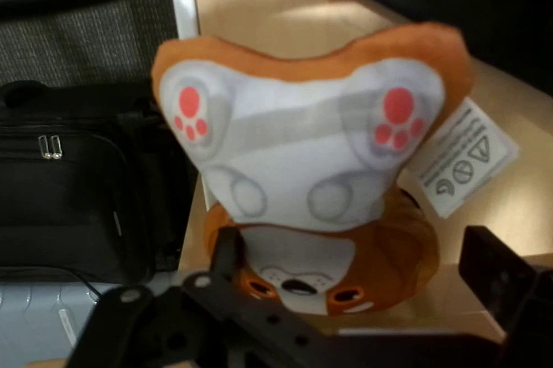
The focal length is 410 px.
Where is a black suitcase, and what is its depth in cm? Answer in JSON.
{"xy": [57, 176], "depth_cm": 69.4}
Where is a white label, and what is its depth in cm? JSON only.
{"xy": [468, 151], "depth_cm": 14.2}
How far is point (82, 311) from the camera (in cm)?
88.7
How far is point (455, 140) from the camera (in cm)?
14.4
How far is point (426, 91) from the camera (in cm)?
10.8
